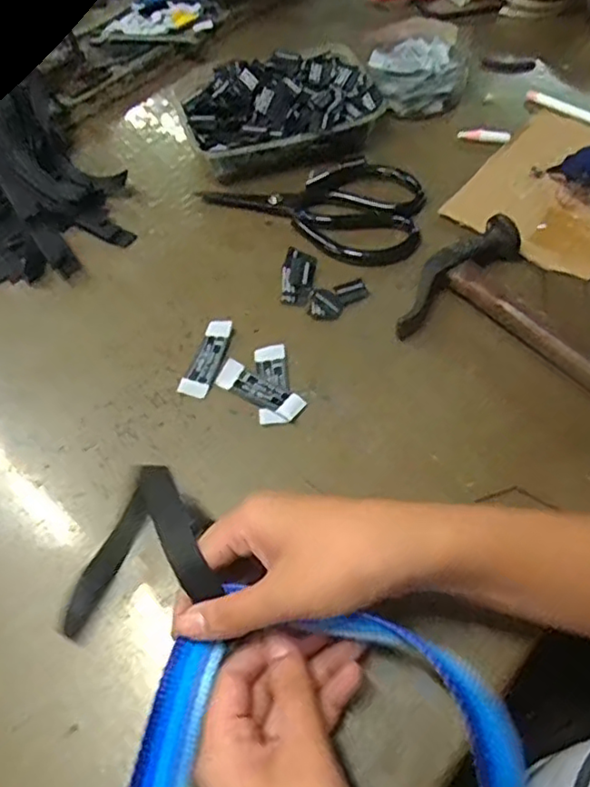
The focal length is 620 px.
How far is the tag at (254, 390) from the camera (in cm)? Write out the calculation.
Opposite edges: (220, 370), (299, 413)
True span ≈ 6.1 cm
Apparent span = √((299 − 220)² + (413 − 370)²) = 90 px
Distance from the camera = focal length × true span / apparent span = 620 × 6.1 / 90 = 42.0 cm
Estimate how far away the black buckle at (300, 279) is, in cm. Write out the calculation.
Opposite edges: (299, 250), (290, 305)
True span ≈ 4.2 cm
Apparent span = √((299 − 290)² + (305 − 250)²) = 56 px
Distance from the camera = focal length × true span / apparent span = 620 × 4.2 / 56 = 46.5 cm
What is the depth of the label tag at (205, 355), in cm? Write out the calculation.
Opposite edges: (228, 319), (189, 397)
True span ≈ 6.0 cm
Apparent span = √((228 − 189)² + (397 − 319)²) = 87 px
Distance from the camera = focal length × true span / apparent span = 620 × 6.0 / 87 = 42.8 cm
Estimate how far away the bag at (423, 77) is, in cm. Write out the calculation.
Opposite edges: (367, 68), (468, 69)
True span ≈ 9.3 cm
Apparent span = √((468 − 367)² + (69 − 68)²) = 101 px
Distance from the camera = focal length × true span / apparent span = 620 × 9.3 / 101 = 57.1 cm
